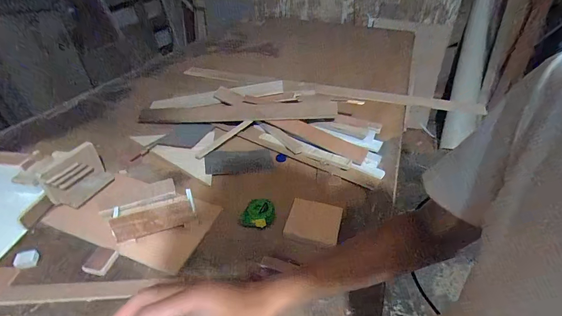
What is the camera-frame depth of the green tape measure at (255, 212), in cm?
66.2
